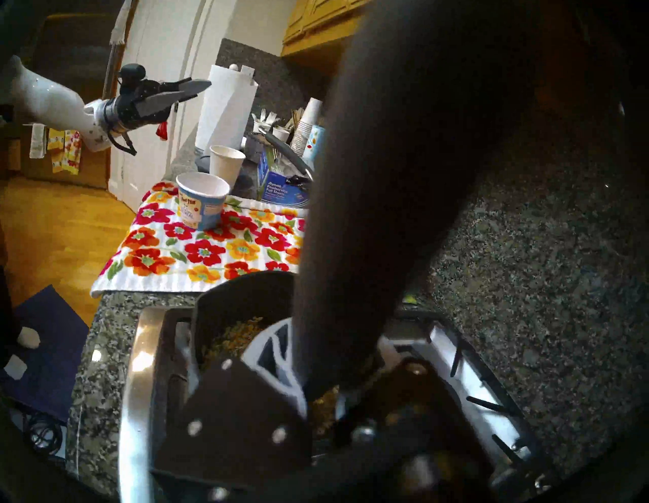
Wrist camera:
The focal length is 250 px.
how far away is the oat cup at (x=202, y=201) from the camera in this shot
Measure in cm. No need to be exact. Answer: 41 centimeters
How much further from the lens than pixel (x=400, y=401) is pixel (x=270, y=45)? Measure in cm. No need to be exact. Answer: 108 centimeters
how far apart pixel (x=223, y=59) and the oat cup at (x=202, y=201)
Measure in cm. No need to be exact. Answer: 116 centimeters
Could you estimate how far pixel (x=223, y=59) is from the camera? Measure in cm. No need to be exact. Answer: 111 centimeters
